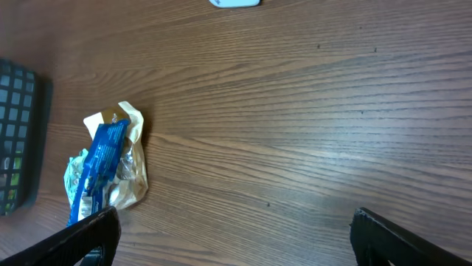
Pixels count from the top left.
How far across, left or right, is the blue packet near (102,159) from the jaws?
a) right: 21 cm
b) left: 21 cm
=> b
At what distance from the camera does the blue packet near (102,159) appear?
a) 37 cm
b) 77 cm
=> a
